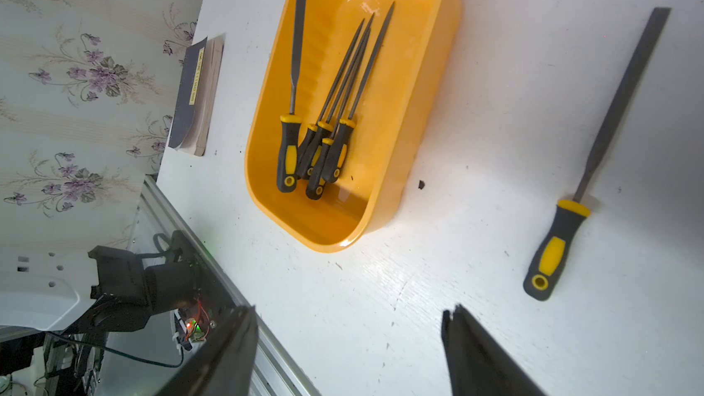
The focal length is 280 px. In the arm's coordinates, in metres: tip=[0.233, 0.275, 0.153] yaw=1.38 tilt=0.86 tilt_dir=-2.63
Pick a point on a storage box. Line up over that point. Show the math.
Storage box: at (428, 79)
Where the gripper would land: (461, 260)
Error right in the image ≈ -0.006 m
Error up in the image ≈ 0.123 m
Image right, in the arm's axes = (cos(yaw), sin(yaw)) = (cos(1.38), sin(1.38)) = (0.190, 0.982)
Image up, in the arm's axes = (-sin(yaw), cos(yaw)) = (-0.982, 0.190)
Move = error right × image right + error up × image up = -0.006 × (0.190, 0.982) + 0.123 × (-0.982, 0.190) = (-0.122, 0.017) m
New position = tip + move = (0.233, 0.275) + (-0.122, 0.017) = (0.111, 0.292) m
Length of the move = √((-0.122)² + 0.017²) = 0.123 m
Already lined up (within 0.02 m)? 0.123 ≥ 0.02, so no
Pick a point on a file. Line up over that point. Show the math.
File: at (297, 44)
Where the gripper would land: (461, 260)
Error right in the image ≈ -0.095 m
Error up in the image ≈ 0.157 m
Image right, in the arm's axes = (cos(yaw), sin(yaw)) = (cos(1.38), sin(1.38)) = (0.190, 0.982)
Image up, in the arm's axes = (-sin(yaw), cos(yaw)) = (-0.982, 0.190)
Move = error right × image right + error up × image up = -0.095 × (0.190, 0.982) + 0.157 × (-0.982, 0.190) = (-0.172, -0.063) m
New position = tip + move = (0.233, 0.275) + (-0.172, -0.063) = (0.061, 0.212) m
Length of the move = √((-0.172)² + (-0.063)²) = 0.183 m
Already lined up (within 0.02 m)? 0.183 ≥ 0.02, so no
